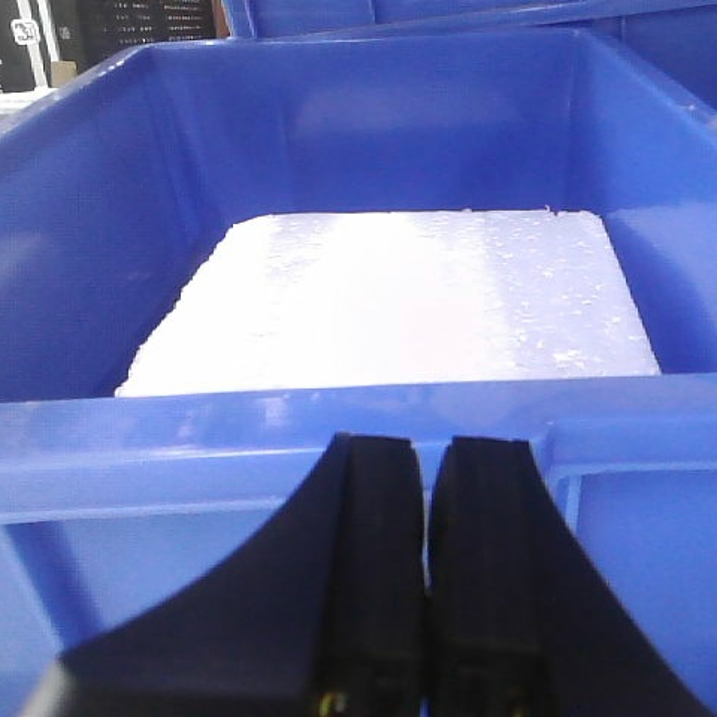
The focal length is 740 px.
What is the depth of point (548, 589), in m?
0.085
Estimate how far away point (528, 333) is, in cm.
35.5
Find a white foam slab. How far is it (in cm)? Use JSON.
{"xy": [421, 298], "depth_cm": 39.0}
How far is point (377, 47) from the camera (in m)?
0.557
